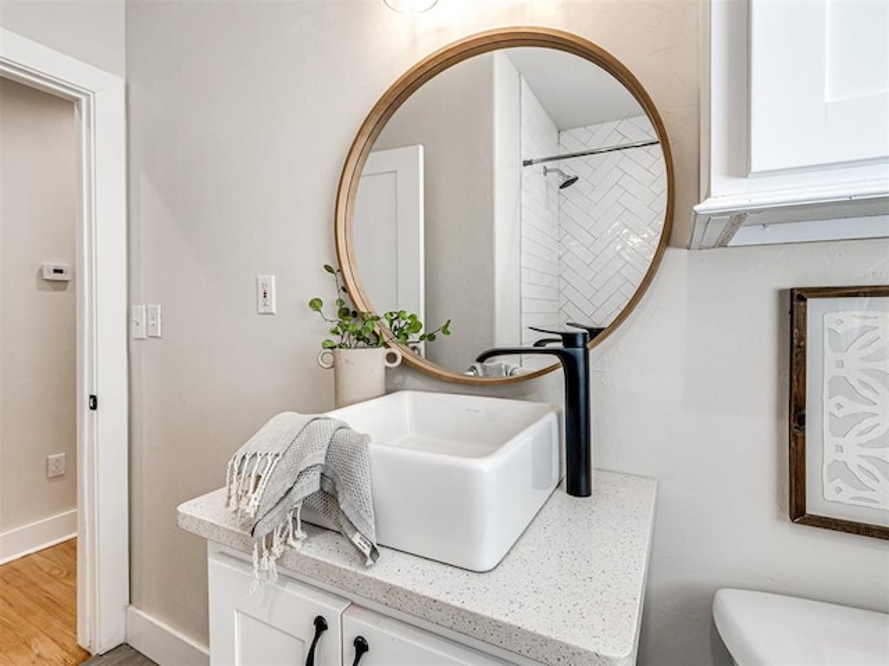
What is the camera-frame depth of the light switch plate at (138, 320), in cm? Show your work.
Edge pixels: (138, 304), (139, 339)
True span parallel to the image plane ≈ 12.5 cm
Span in the image = √((139 − 138)² + (339 − 304)²) = 35 px
Focal length ≈ 470 px
Depth = focal length × true span / span in the image = 470 × 12.5 / 35 = 167.9 cm
